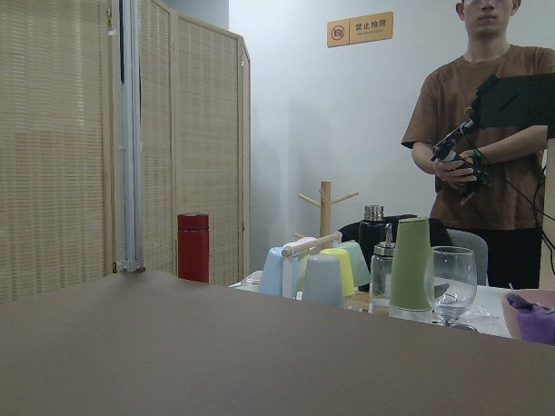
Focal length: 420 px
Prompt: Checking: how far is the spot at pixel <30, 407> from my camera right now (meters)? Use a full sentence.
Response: Relative to the camera, the spot at pixel <30, 407> sits at a depth of 0.37 m.

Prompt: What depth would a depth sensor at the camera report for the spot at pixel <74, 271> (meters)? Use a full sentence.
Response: The spot at pixel <74, 271> is at a depth of 1.28 m.

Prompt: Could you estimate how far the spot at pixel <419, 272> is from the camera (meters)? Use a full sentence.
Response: From the look of it, the spot at pixel <419, 272> is 0.69 m from the camera.

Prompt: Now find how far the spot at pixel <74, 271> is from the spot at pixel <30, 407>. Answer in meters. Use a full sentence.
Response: The distance separating the spot at pixel <30, 407> and the spot at pixel <74, 271> is roughly 0.99 m.

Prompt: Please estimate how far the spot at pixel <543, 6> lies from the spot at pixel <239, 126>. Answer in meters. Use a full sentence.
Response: Taking depth into account, the spot at pixel <543, 6> and the spot at pixel <239, 126> are 1.63 m apart.

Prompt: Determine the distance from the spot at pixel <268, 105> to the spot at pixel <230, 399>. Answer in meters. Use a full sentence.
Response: Taking depth into account, the spot at pixel <268, 105> and the spot at pixel <230, 399> are 2.60 m apart.

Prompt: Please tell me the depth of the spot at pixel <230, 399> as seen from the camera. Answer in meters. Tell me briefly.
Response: The depth of the spot at pixel <230, 399> is 0.39 m.

